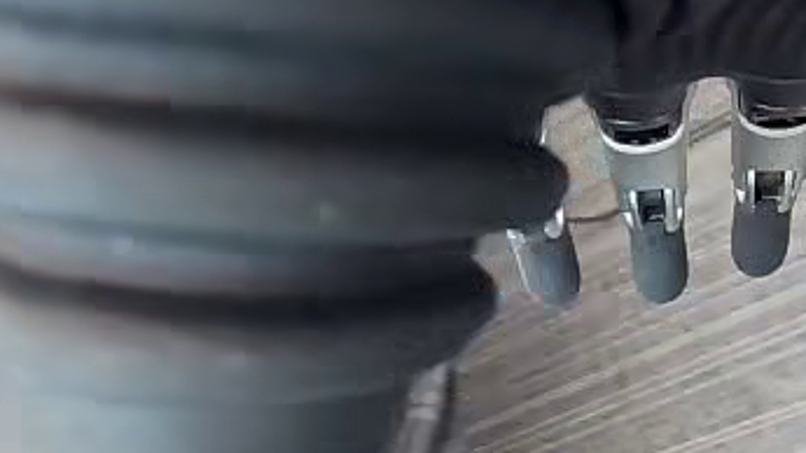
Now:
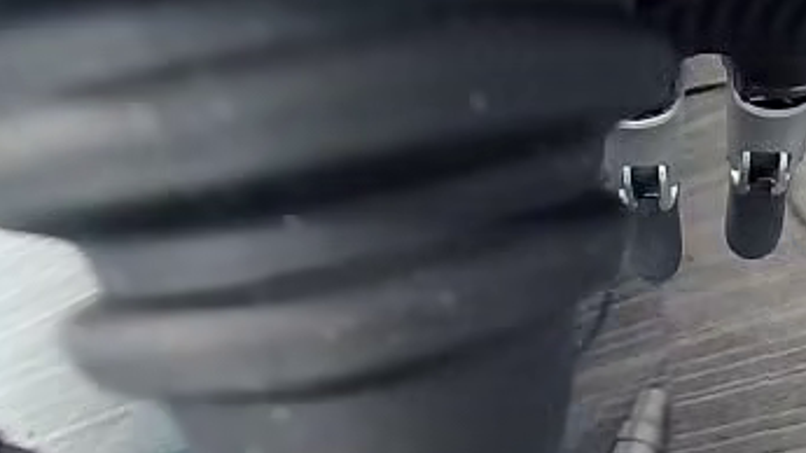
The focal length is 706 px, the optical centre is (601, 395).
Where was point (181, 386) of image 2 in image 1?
on the gripper
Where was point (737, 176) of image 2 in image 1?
on the gripper
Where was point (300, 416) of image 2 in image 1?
moved
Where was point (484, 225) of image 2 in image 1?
on the gripper
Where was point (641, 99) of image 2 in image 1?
on the gripper
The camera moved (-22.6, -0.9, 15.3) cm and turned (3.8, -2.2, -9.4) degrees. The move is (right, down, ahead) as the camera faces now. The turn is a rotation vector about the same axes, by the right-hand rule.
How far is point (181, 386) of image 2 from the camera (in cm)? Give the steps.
Same point in image 1: it moves with the camera, so can't triangulate
Depth ≈ 5.0 cm
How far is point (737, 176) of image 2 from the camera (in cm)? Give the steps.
Same point in image 1: it moves with the camera, so can't triangulate
Depth ≈ 17.3 cm
